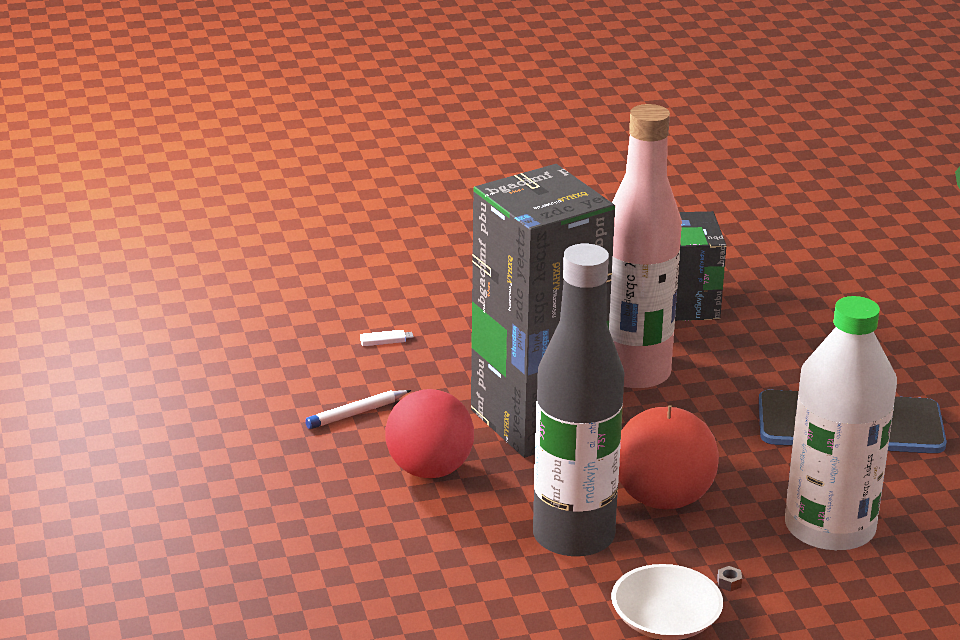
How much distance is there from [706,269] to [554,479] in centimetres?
35.0

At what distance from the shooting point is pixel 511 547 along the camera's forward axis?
147.5 cm

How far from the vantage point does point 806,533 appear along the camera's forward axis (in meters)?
1.479

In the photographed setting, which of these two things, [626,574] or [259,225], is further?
[259,225]

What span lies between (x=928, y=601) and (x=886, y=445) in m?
0.112

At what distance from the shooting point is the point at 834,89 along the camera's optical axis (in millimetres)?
2148

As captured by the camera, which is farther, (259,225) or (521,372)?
(259,225)

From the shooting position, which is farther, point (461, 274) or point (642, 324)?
point (461, 274)

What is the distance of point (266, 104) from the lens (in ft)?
6.891

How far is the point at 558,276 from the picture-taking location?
1501 millimetres

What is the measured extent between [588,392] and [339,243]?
1.688 ft

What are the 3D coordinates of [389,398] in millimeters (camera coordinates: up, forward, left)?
(-62, 1625, 72)

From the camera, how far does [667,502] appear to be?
148.8cm

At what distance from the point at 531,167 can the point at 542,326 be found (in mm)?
495

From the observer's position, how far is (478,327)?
1.575 meters

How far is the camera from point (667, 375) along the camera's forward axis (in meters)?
1.666

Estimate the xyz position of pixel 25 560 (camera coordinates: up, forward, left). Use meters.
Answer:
(-0.171, 1.455, 0.322)
